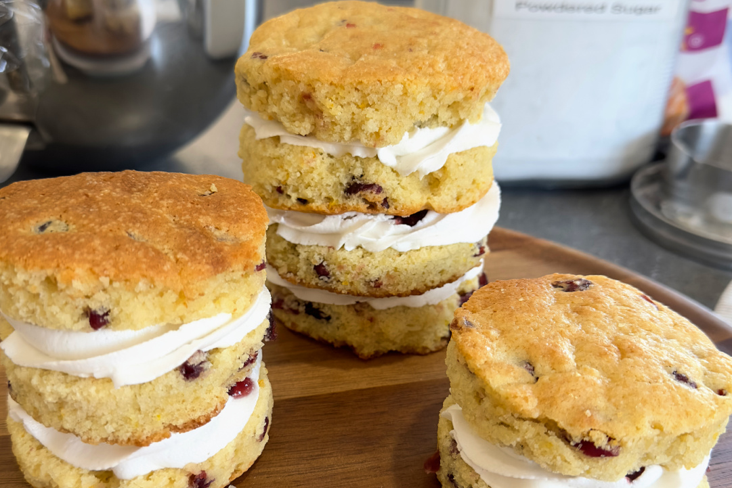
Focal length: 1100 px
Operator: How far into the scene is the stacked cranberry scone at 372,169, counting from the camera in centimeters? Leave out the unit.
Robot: 30.7
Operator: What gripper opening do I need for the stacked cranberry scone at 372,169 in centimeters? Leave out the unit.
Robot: 7.0
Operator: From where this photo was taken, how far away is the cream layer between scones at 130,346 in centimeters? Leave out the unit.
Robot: 25.9
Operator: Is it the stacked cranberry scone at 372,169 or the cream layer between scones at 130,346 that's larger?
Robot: stacked cranberry scone
